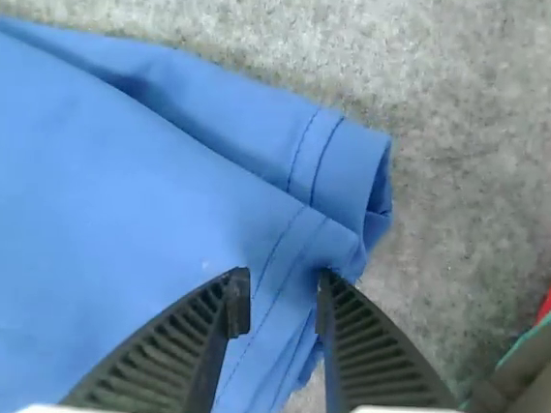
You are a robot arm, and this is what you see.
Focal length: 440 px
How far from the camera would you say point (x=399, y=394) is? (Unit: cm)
8.3 centimetres
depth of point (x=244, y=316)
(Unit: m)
0.125 metres
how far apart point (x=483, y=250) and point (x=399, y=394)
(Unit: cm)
11.2 centimetres
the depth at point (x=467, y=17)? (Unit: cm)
16.9 centimetres
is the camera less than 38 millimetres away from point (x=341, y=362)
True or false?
False
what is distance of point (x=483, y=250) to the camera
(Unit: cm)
17.6 centimetres
